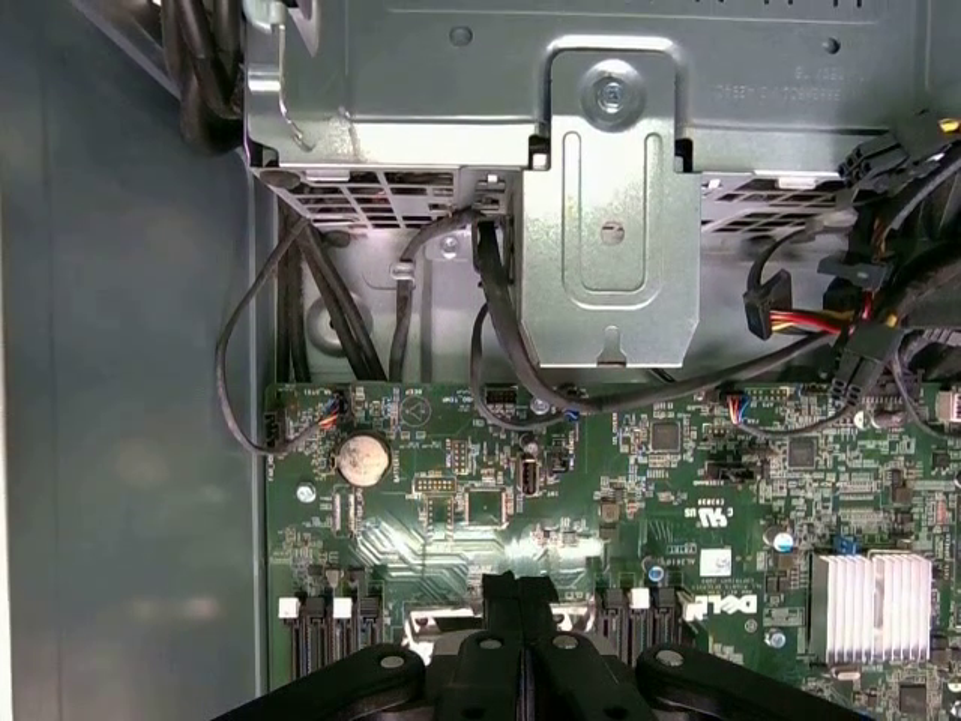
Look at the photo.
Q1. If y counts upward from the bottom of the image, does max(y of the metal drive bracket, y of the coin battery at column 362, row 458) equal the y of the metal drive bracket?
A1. yes

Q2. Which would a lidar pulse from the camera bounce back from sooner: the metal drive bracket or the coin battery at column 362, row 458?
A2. the metal drive bracket

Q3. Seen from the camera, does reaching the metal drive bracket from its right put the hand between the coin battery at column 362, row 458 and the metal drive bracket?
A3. no

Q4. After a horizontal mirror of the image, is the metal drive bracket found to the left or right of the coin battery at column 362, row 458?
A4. left

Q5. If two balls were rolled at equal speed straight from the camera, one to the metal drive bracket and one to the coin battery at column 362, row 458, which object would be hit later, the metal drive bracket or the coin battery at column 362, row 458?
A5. the coin battery

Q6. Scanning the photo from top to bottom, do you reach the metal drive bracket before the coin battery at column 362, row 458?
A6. yes

